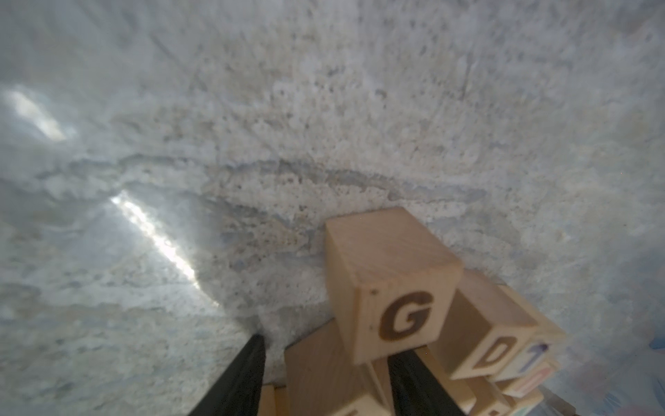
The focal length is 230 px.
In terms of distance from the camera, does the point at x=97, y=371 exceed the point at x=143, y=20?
Yes
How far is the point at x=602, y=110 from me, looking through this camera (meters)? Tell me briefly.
0.089 metres from the camera.
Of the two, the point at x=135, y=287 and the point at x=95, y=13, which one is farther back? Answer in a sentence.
I'd go with the point at x=135, y=287.
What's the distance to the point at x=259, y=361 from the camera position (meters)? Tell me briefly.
Approximately 0.087 metres.
